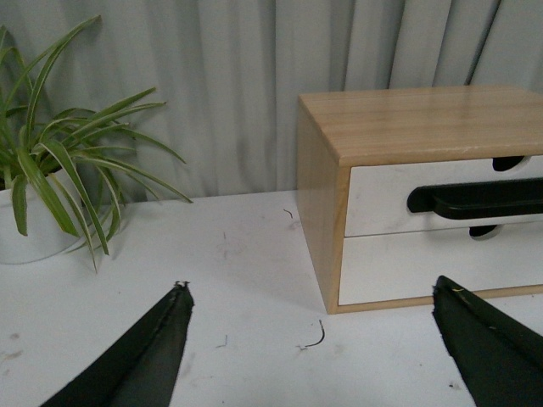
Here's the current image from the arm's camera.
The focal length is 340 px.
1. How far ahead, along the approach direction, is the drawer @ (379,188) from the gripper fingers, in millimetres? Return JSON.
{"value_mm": 213}
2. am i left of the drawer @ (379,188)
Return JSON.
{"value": true}
